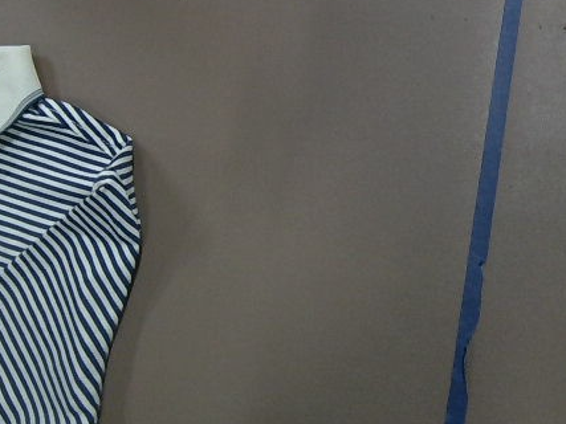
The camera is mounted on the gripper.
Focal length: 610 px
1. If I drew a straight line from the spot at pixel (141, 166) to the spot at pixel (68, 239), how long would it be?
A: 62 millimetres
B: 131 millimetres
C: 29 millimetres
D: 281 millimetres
A
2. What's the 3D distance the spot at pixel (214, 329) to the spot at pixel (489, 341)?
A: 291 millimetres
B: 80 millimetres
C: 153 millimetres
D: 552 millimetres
C
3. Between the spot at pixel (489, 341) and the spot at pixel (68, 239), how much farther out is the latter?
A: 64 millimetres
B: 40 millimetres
A
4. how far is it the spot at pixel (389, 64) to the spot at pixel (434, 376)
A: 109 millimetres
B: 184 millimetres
B
